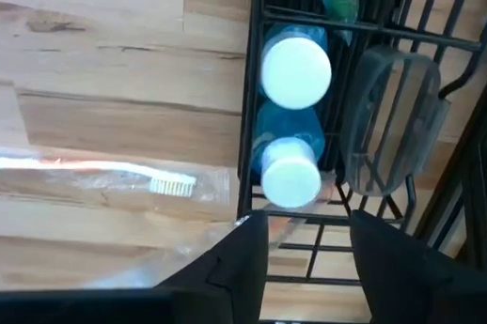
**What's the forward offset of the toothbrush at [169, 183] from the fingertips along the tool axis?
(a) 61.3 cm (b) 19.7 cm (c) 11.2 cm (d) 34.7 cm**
c

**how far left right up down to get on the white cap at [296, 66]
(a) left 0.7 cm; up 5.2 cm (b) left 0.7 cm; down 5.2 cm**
a

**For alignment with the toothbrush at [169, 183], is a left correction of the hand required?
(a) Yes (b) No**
a

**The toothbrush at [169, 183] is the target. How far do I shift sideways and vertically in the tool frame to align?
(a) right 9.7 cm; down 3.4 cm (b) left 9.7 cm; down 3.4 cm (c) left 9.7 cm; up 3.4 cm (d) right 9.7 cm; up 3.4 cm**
b

